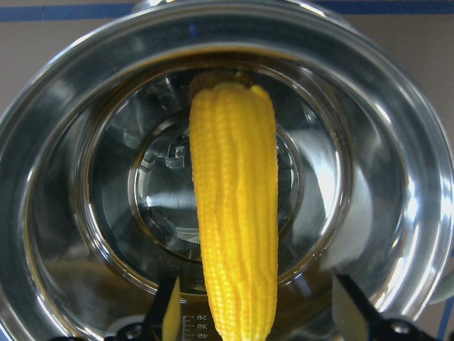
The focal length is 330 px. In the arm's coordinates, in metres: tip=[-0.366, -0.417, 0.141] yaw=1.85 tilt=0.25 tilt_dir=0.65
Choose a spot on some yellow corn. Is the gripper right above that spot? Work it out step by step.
Yellow corn: at (232, 124)
Spot straight below the gripper: (245, 253)
Gap right in the picture ≈ -0.007 m
Gap up in the picture ≈ 0.074 m
Picture right, in the arm's axes = (cos(yaw), sin(yaw)) = (cos(1.85), sin(1.85)) = (-0.276, 0.961)
Picture up, in the arm's axes = (-sin(yaw), cos(yaw)) = (-0.961, -0.276)
Move = gap right · picture right + gap up · picture up = -0.007 · (-0.276, 0.961) + 0.074 · (-0.961, -0.276) = (-0.069, -0.027) m
New position = tip + move = (-0.366, -0.417) + (-0.069, -0.027) = (-0.435, -0.444) m
Distance to move = √((-0.069)² + (-0.027)²) = 0.074 m
Lined up (within 0.02 m)? 0.074 ≥ 0.02, so no
